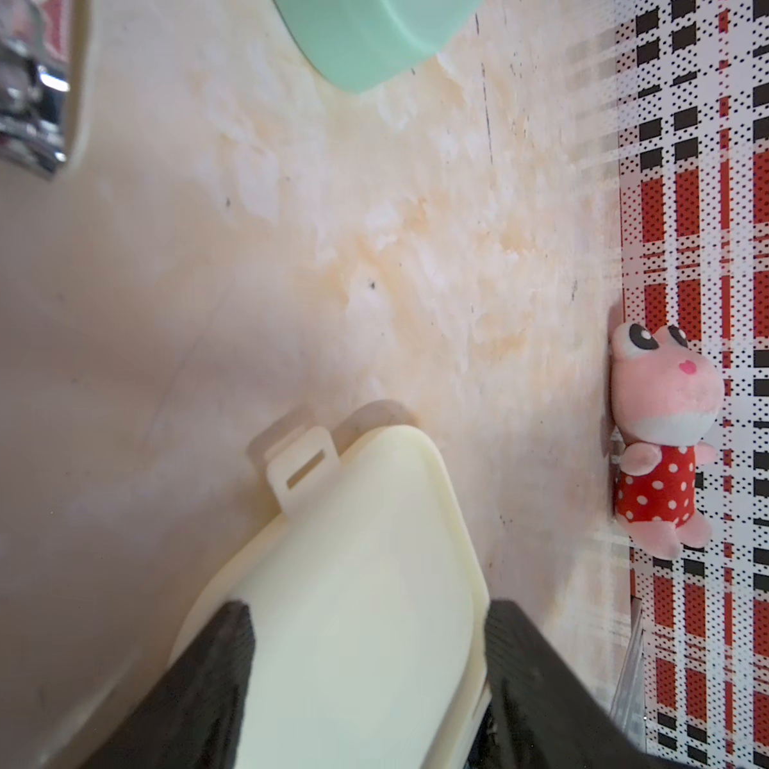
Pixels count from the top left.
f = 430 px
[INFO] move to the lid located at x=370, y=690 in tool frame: right 0.1 centimeters, down 5.3 centimeters and forward 1.6 centimeters
